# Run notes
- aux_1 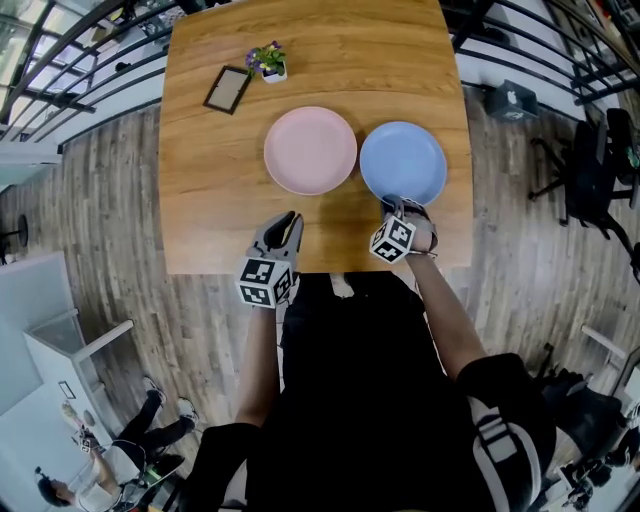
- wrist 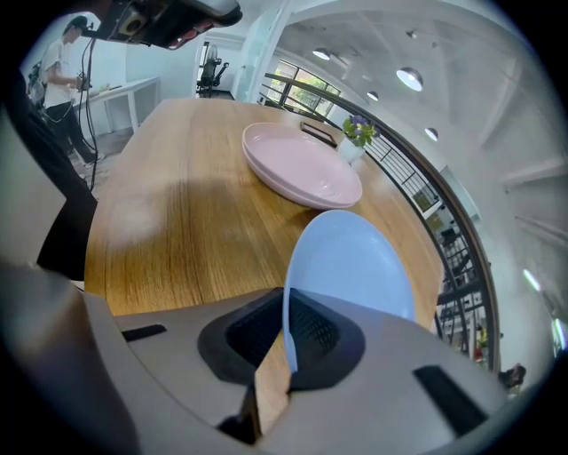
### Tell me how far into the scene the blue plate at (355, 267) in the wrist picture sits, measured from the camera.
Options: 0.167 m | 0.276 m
0.167 m

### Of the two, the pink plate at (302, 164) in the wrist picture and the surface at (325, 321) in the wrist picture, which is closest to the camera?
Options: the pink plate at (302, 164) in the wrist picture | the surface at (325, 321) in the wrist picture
the surface at (325, 321) in the wrist picture

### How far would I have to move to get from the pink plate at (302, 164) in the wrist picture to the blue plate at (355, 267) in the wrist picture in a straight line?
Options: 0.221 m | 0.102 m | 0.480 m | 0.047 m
0.221 m

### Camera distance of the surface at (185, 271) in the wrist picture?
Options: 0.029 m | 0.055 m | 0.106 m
0.106 m

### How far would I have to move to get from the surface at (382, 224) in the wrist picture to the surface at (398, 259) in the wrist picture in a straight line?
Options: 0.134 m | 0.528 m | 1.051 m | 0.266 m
0.134 m

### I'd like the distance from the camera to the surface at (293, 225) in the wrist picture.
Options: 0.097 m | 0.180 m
0.180 m

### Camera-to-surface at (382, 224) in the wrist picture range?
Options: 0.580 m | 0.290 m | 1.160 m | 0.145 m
0.290 m

